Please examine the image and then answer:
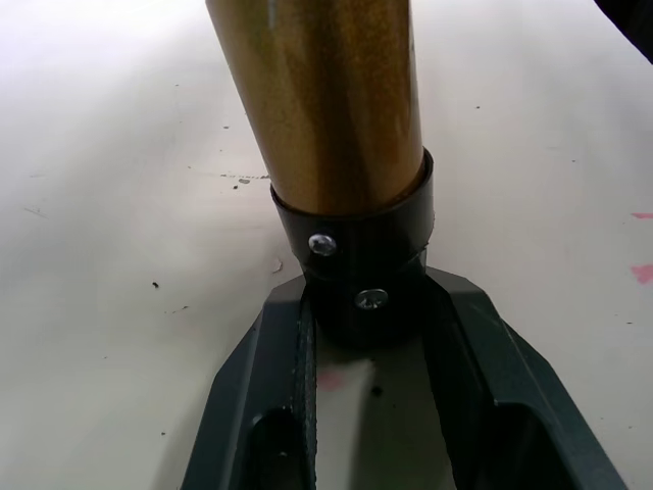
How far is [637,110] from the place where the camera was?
15.1 centimetres

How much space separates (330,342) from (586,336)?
60 mm

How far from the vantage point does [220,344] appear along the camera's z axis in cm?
9.6

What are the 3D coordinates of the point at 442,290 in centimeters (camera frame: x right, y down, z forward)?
(2.2, 0.9, 7.7)

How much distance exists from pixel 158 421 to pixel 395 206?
2.65 inches

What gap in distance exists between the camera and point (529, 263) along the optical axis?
0.352 ft

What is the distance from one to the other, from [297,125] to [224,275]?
0.208 ft

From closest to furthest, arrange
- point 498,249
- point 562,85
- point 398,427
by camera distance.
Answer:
point 398,427
point 498,249
point 562,85

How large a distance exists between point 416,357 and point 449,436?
0.069 ft

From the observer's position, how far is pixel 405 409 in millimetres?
84

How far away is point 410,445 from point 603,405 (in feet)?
0.137

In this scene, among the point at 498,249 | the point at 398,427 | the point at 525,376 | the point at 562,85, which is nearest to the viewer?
the point at 525,376

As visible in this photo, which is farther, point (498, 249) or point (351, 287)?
point (498, 249)

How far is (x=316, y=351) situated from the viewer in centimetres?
9.4

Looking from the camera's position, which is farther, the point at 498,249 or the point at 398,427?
the point at 498,249

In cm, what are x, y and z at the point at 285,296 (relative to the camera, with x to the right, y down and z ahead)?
(-0.8, 1.0, 8.0)

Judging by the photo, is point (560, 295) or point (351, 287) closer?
point (351, 287)

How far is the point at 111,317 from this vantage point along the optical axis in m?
0.104

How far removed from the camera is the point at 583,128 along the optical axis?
0.479ft

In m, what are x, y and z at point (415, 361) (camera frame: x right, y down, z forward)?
(0.020, 0.026, 0.090)

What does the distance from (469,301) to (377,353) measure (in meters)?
0.028

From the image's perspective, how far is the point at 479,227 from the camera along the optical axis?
0.382ft

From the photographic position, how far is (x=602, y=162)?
13.3 cm
